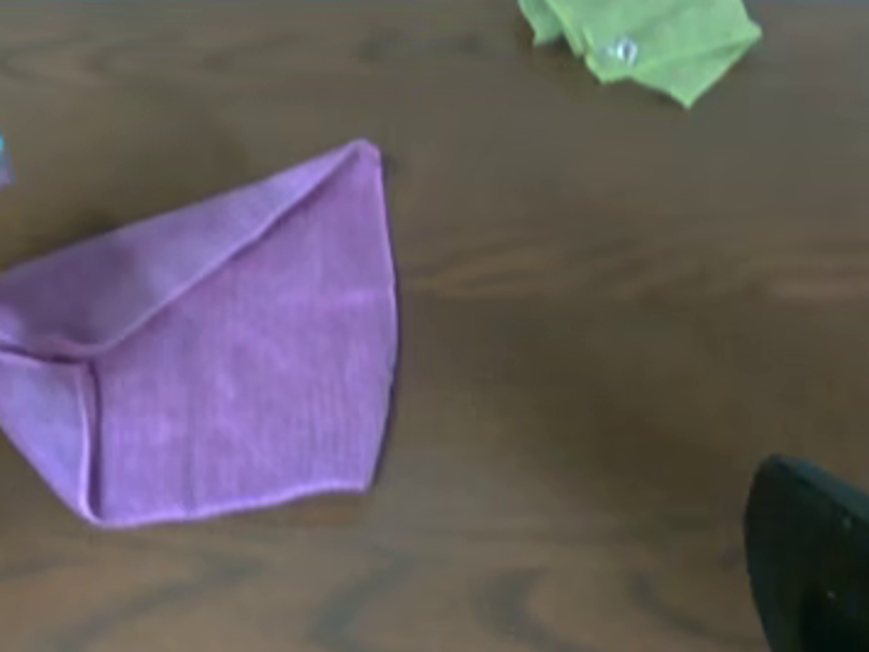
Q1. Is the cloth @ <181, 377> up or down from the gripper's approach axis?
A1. down

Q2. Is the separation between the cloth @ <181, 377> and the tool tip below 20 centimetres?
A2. nope

